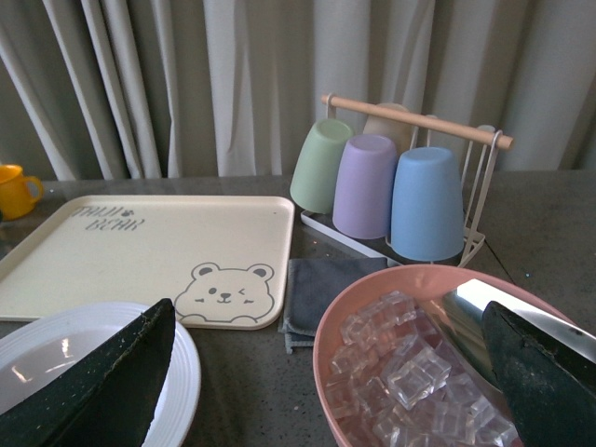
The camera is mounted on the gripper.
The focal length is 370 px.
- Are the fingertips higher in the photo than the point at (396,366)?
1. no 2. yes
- 2
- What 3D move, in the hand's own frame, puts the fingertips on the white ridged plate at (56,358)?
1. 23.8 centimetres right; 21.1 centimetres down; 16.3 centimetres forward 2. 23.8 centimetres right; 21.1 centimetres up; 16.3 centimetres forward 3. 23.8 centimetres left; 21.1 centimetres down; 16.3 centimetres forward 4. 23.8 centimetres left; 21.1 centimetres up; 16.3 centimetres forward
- 3
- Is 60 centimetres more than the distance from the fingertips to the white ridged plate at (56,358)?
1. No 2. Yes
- 2
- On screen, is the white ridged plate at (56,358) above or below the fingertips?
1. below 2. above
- 1
